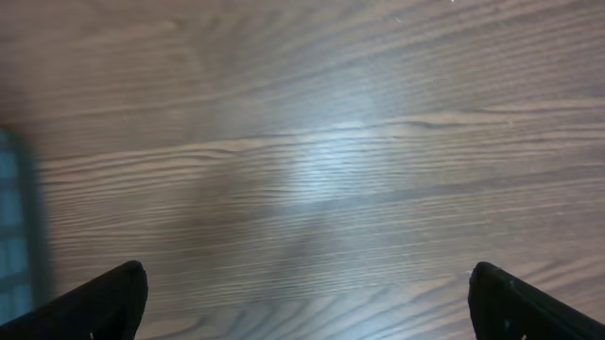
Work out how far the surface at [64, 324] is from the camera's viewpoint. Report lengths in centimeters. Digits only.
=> 6.4
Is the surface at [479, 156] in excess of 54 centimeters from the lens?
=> no
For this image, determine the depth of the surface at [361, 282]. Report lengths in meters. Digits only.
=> 0.297
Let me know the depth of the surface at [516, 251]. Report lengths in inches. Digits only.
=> 12.1
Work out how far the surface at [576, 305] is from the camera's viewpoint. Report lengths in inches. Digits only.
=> 12.2
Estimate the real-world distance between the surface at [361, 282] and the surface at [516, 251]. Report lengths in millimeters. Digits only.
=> 162
